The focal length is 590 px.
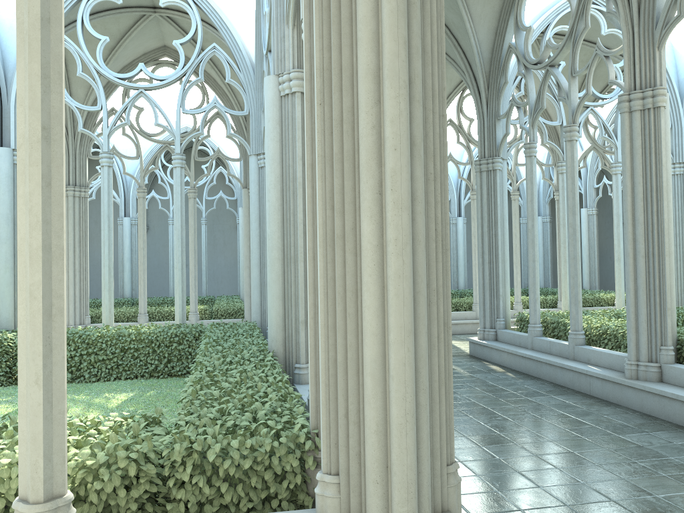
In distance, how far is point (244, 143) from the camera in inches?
445

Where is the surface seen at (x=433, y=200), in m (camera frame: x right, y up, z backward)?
(0.47, 0.29, -3.02)

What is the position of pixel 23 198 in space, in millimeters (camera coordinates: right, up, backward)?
(-1473, 267, -2736)

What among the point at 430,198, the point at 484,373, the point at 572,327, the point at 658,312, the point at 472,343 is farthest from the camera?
the point at 472,343

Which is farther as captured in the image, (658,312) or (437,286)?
(658,312)

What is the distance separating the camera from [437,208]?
3.06 m

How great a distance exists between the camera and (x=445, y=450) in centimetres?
303

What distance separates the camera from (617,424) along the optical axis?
6.80 m

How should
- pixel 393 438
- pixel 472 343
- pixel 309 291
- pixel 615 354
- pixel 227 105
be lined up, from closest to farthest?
pixel 393 438 → pixel 309 291 → pixel 615 354 → pixel 472 343 → pixel 227 105

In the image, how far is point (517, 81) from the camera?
12399 mm

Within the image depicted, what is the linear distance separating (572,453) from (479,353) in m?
6.32

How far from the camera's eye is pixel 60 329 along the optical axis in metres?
2.76

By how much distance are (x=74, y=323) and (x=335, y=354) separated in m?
13.6

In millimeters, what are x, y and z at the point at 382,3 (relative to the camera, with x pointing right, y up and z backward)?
(194, 1219, -2849)

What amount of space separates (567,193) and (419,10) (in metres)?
7.21

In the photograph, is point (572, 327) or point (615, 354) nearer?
point (615, 354)

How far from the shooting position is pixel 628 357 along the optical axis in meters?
7.70

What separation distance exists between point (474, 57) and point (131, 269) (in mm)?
16385

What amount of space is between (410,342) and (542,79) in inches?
348

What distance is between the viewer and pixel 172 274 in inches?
929

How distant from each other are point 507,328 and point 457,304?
17.4ft

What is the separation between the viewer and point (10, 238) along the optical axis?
33.7 ft
